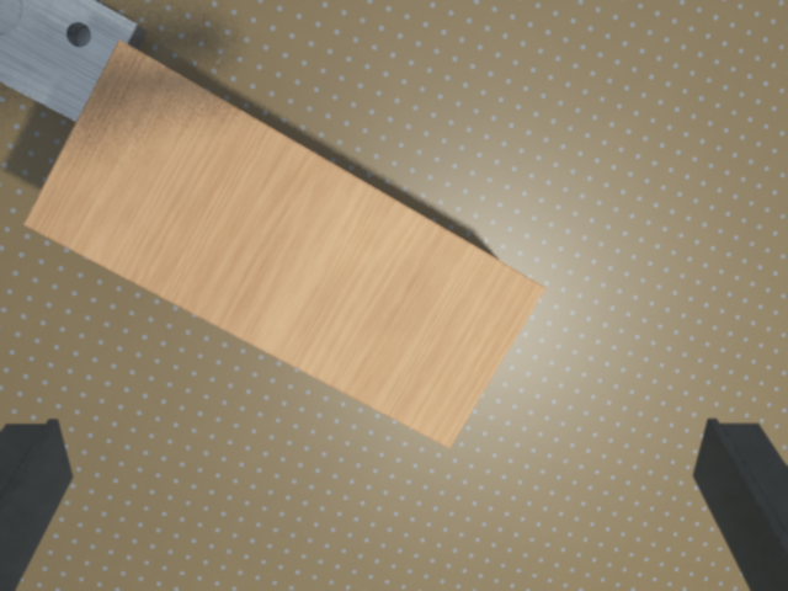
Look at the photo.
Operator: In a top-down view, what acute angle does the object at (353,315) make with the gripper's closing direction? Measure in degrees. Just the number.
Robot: 30
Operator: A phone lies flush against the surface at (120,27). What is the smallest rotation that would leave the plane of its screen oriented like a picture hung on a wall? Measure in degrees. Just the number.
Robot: 90
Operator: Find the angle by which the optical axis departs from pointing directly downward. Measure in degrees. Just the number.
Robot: 11
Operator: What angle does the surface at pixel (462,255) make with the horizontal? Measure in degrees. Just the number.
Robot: 0
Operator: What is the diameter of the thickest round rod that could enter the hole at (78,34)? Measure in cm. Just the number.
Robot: 1
